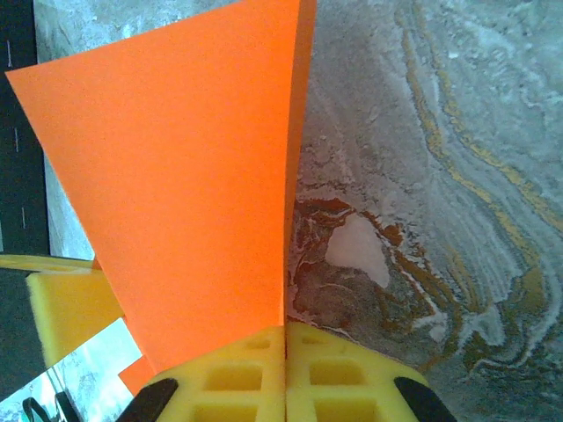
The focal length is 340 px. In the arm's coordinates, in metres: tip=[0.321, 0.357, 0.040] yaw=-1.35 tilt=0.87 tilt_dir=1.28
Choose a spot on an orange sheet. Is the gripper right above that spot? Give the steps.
Orange sheet: pixel (202, 192)
Going straight down, the gripper lands at: (332, 321)
Gap right in the picture ≈ -0.032 m
Gap up in the picture ≈ 0.041 m
Picture right, in the arm's axes = (cos(yaw), sin(yaw)) = (cos(-1.35), sin(-1.35)) = (0.219, -0.976)
Picture up, in the arm's axes = (-sin(yaw), cos(yaw)) = (0.976, 0.219)
Move = gap right * picture right + gap up * picture up = -0.032 * (0.219, -0.976) + 0.041 * (0.976, 0.219) = (0.033, 0.040) m
New position = tip + move = (0.321, 0.357) + (0.033, 0.040) = (0.354, 0.397) m
Length of the move = sqrt(0.033^2 + 0.040^2) = 0.052 m
Lined up (within 0.02 m)? 0.052 >= 0.02, so no
